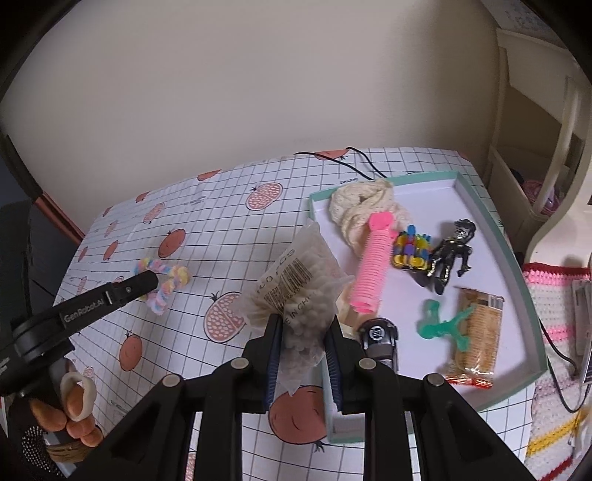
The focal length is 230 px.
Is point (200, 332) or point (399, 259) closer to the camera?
point (399, 259)

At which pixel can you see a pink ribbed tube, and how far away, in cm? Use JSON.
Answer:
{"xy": [372, 266], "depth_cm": 19.1}

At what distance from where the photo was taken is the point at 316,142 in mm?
436

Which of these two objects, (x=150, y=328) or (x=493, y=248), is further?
(x=150, y=328)

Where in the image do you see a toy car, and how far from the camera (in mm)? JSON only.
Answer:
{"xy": [380, 340], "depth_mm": 165}

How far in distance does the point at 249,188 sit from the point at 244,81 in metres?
0.222

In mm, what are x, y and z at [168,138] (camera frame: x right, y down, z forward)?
(-336, -310, 449)

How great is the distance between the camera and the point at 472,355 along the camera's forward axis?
0.143 metres

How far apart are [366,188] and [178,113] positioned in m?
0.459

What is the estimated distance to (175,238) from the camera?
38.4cm

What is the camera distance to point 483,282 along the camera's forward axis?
7.63 inches

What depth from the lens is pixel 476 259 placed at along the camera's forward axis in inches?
8.25

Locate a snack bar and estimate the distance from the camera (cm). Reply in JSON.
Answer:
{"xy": [475, 337], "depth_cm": 15.0}

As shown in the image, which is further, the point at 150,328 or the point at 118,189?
the point at 118,189

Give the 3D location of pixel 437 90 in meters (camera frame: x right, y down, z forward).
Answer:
(0.254, -0.312, 0.272)

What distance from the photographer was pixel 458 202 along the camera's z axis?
0.258 metres

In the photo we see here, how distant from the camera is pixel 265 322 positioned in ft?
0.431

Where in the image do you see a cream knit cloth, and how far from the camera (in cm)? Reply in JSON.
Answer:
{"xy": [359, 207], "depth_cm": 23.8}

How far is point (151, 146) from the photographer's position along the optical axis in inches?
18.44

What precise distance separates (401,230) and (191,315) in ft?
0.933

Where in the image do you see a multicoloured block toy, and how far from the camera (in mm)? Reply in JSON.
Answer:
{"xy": [411, 251], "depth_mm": 200}

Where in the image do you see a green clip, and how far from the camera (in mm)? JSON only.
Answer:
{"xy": [440, 325], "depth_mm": 171}

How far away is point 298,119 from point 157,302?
417 millimetres
